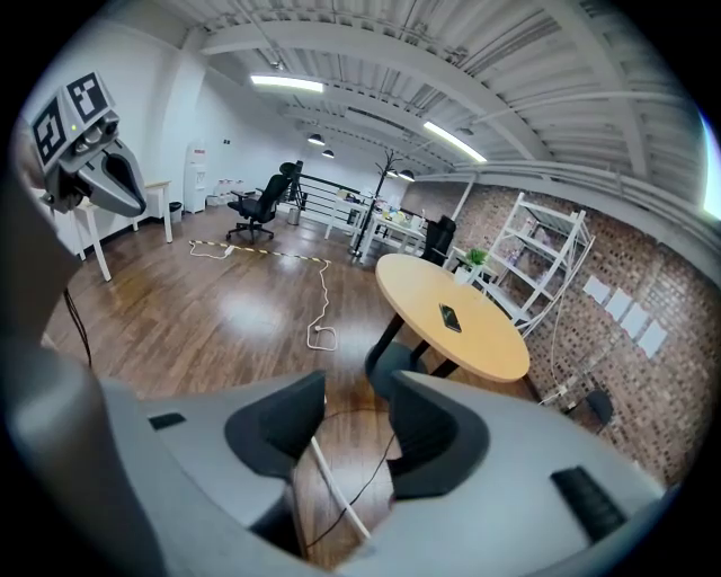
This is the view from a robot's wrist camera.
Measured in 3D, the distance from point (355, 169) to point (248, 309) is 6.3 meters.
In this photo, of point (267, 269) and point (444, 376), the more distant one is point (267, 269).
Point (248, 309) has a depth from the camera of 1.2 meters.
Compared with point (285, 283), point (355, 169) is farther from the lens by 3.9 meters.
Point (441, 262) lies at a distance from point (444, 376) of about 1.6 meters.
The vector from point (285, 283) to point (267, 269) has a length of 0.3 meters.
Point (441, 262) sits 2.1 meters from the camera.
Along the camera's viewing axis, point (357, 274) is 2.3 meters out.
